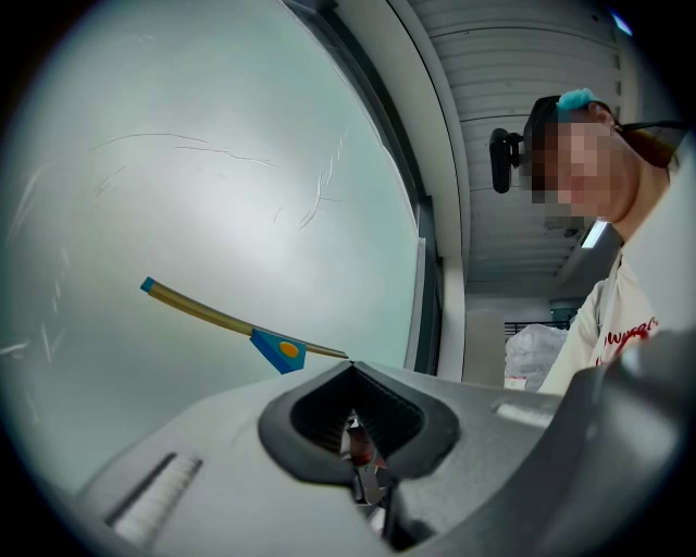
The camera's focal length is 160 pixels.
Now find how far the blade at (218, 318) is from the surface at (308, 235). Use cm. 19.2 cm
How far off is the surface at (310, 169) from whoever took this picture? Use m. 0.283 m
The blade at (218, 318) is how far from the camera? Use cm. 15.8 cm
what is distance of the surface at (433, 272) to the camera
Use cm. 100.2 cm
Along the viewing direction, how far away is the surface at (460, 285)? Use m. 1.713 m
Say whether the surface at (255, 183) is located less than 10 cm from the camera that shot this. no
